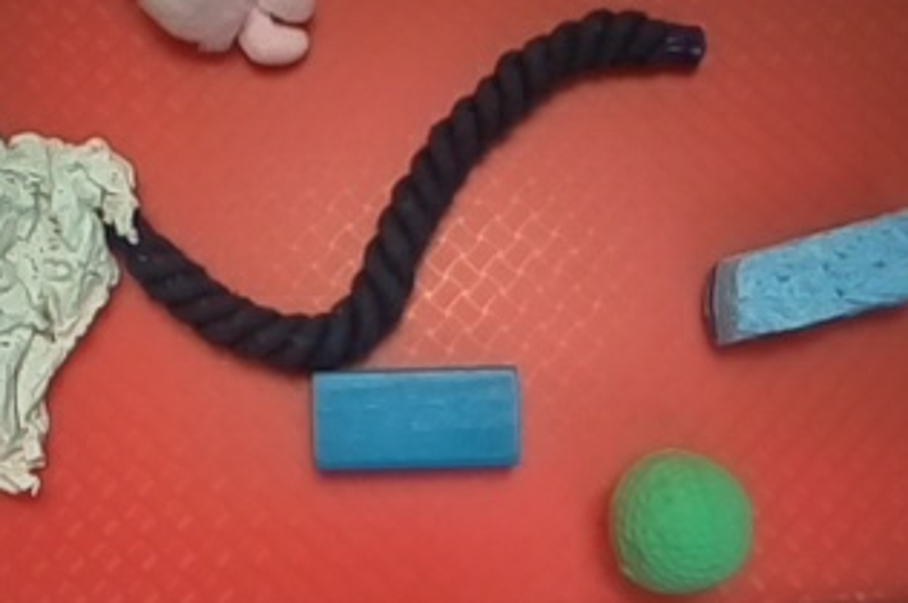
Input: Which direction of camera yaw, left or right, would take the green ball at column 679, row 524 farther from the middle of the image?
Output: left
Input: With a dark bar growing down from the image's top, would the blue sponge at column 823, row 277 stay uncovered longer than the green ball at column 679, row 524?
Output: no
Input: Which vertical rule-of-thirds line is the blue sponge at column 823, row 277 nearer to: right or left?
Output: right
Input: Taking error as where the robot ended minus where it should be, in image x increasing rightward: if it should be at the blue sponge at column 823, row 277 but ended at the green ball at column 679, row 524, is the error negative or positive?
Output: negative
